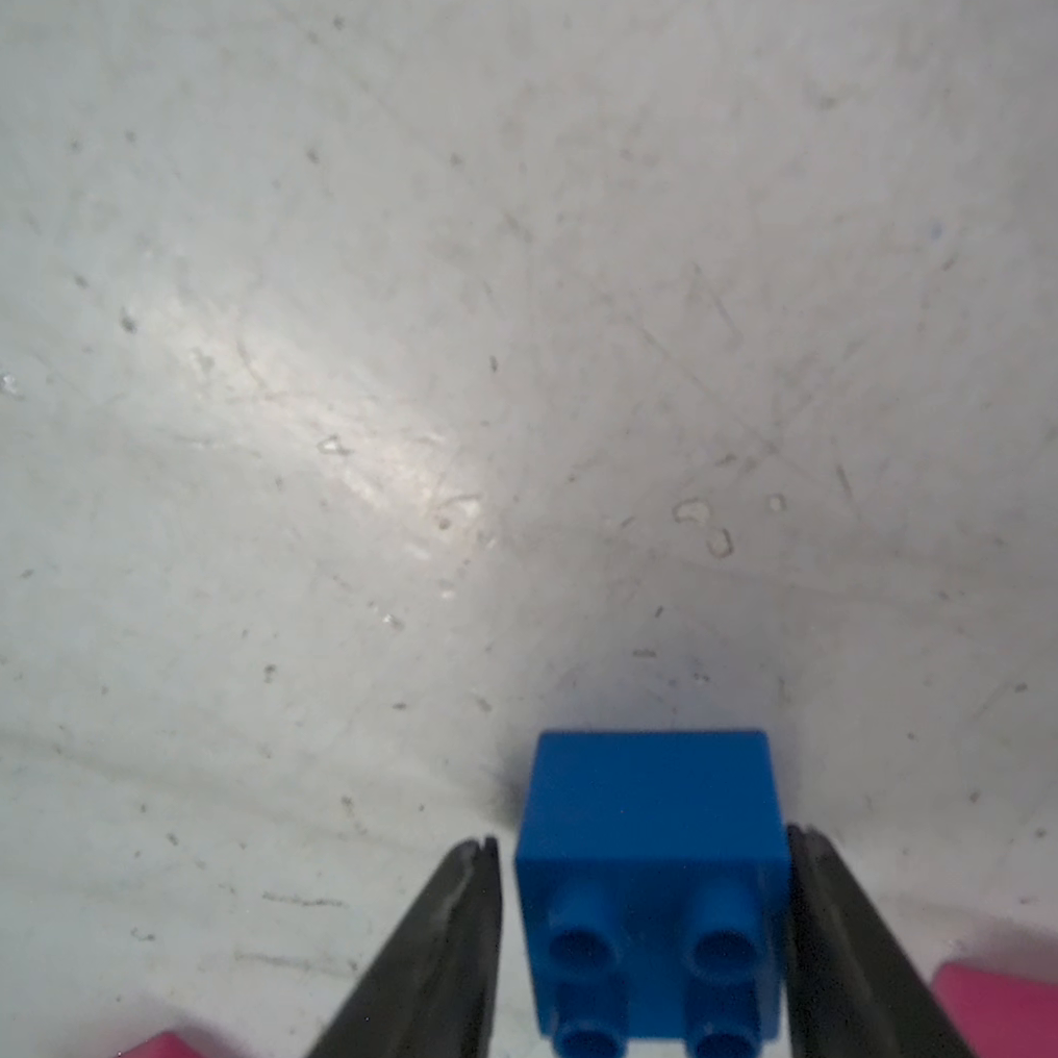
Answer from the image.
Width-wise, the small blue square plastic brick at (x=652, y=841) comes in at 3cm.
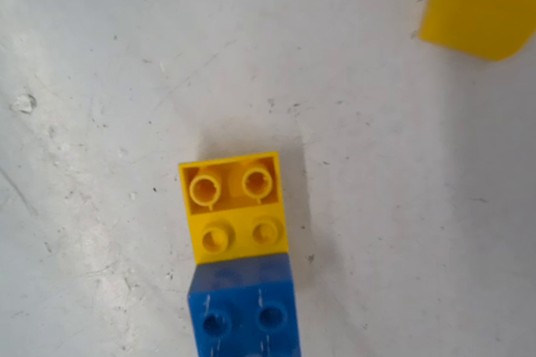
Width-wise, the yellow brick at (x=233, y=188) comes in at 3cm.
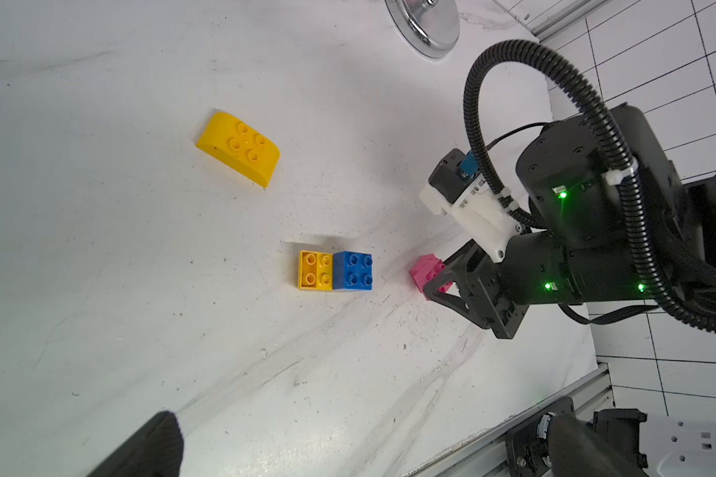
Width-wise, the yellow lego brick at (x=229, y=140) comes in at 4cm.
